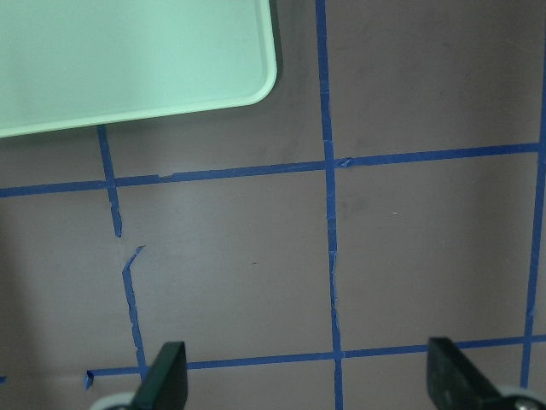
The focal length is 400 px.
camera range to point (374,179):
43.9 centimeters
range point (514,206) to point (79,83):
49.2 centimeters
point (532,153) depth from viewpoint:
43.4 centimeters
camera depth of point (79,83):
40.8 centimeters
